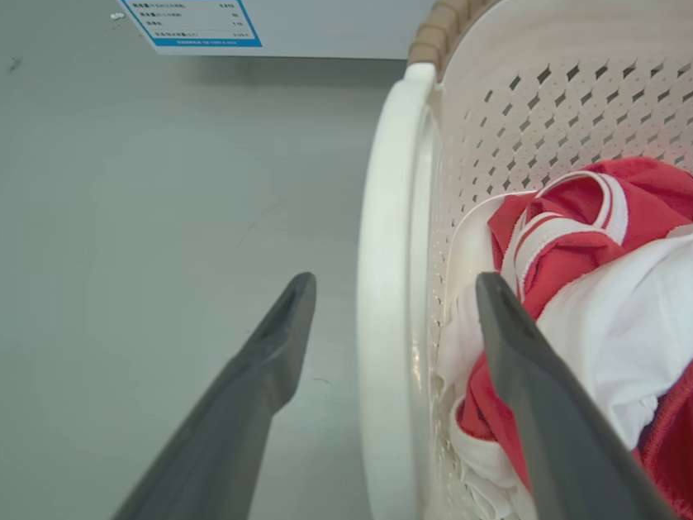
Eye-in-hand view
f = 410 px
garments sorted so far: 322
For the point at x=367, y=93 and the spot near x=607, y=97, which is farther from the camera? Reply in plain English.
Answer:
Between the point at x=367, y=93 and the spot near x=607, y=97, the one lying at greater depth is the point at x=367, y=93.
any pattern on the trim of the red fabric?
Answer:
The white trim has a thin red stripe running along it.
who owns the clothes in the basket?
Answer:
Can't tell from a photo who owns them.
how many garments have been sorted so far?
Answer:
322 garments
What depth would a depth sensor at the camera report for the point at x=558, y=169? Reply in plain English.
Answer:
From where the picture was taken, the point at x=558, y=169 is about 19.3 centimeters away.
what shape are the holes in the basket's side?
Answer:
small diamonds
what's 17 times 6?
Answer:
17 times 6 is 102.
Of the point at x=5, y=7 and the point at x=306, y=181, which has the smaller depth? Reply in plain English.
Answer:
Of the point at x=5, y=7 and the point at x=306, y=181, the one in front from the camera's view is the point at x=306, y=181.
